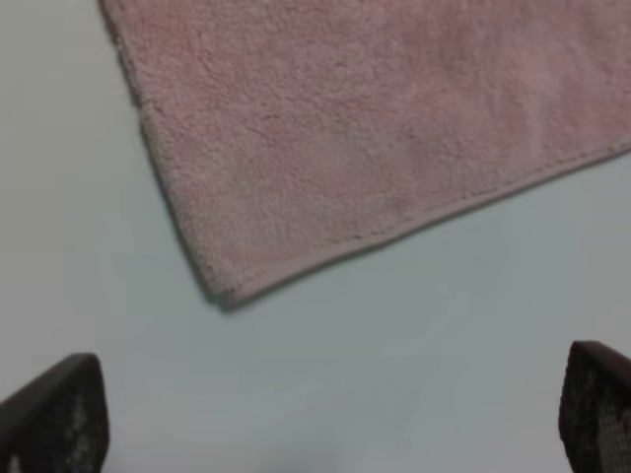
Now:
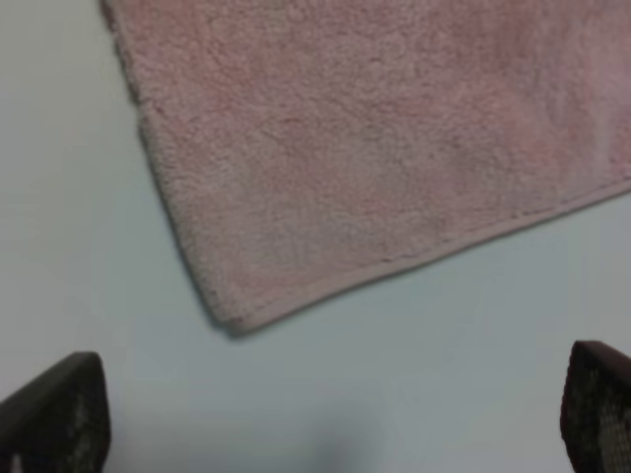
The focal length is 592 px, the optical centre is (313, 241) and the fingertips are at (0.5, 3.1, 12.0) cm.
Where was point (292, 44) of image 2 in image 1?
[269, 52]
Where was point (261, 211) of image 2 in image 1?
[248, 195]
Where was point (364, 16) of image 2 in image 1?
[329, 28]
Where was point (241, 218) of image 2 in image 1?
[230, 201]
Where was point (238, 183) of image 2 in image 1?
[227, 171]
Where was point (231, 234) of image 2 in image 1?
[222, 215]
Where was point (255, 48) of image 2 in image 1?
[238, 56]
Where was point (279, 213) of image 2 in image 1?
[263, 196]
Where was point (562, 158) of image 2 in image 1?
[502, 145]
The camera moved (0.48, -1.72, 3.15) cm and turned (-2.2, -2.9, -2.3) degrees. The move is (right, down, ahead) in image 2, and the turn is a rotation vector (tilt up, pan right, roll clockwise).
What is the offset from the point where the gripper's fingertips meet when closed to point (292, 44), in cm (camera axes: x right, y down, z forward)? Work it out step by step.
Match in image 1: (269, 52)
Lens distortion: small
Corrected for the turn = (269, 52) rotated by (2.2, 2.9, 2.3) degrees = (307, 26)
Disparity in y = 26 - 44 = -18 px
Pixels from centre = 26 - 241 = -215 px
Depth = (focal length × move down - pixels from centre × move ahead) / disparity = (592 × (-1.72) - (-215) × 3.15) / (-18) = (-1018.24 - (-677.25)) / (-18) = -340.99 / (-18) = 18.9 cm
Right of the camera = (x - centre x) × depth / focal length = (292 - 313) × 18.9 / 592 = -0.7 cm
Down from the camera = (y - centre y) × depth / focal length = (44 - 241) × 18.9 / 592 = -6.3 cm
From the fingertips = (right, down, depth) - fingertips = (-0.7, -6.3, 18.9) - (0.5, 3.1, 12.0) = (-1.2, -9.4, 6.9) cm
Between the fingers? no
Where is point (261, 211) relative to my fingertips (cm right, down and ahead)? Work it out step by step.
Match in image 1: (248, 195)
Lens distortion: small
Corrected for the turn = (248, 195) rotated by (2.2, 2.9, 2.3) degrees = (280, 170)
Disparity in y = 170 - 211 = -41 px
Pixels from centre = 170 - 241 = -71 px
Depth = (focal length × move down - pixels from centre × move ahead) / disparity = (592 × (-1.72) - (-71) × 3.15) / (-41) = (-1018.24 - (-223.65)) / (-41) = -794.59 / (-41) = 19.4 cm
Right of the camera = (x - centre x) × depth / focal length = (261 - 313) × 19.4 / 592 = -1.7 cm
Down from the camera = (y - centre y) × depth / focal length = (211 - 241) × 19.4 / 592 = -1.0 cm
From the fingertips = (right, down, depth) - fingertips = (-1.7, -1.0, 19.4) - (0.5, 3.1, 12.0) = (-2.2, -4.1, 7.4) cm
Between the fingers? no
